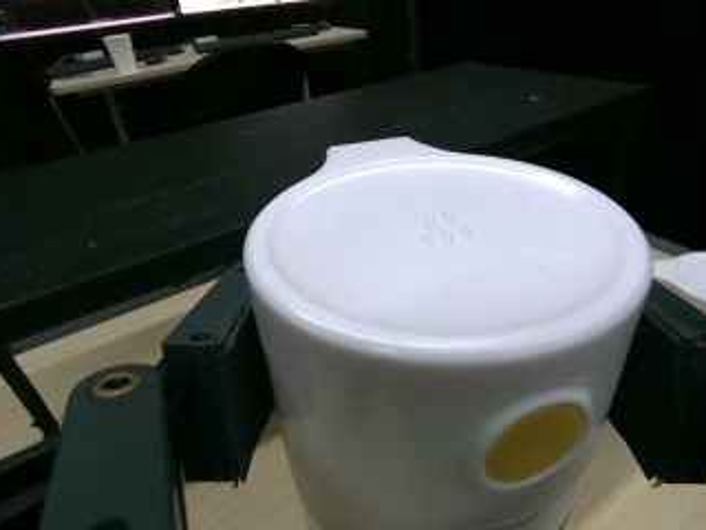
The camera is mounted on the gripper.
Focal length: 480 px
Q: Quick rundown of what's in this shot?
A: A white container with a yellow spot on its side sits between the black jaws of a gripper, above a light wood-look surface. Behind it is a long dark table or bench. Further back there's a desk with a white cup, a keyboard and lit screens above it.
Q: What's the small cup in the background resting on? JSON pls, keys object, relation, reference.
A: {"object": "white cup", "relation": "on", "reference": "desk"}
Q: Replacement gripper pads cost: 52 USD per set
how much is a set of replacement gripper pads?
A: A set costs 52 USD.
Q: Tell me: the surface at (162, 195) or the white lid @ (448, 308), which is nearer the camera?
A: Looks like the white lid @ (448, 308).
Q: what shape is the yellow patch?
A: It looks like an oval.
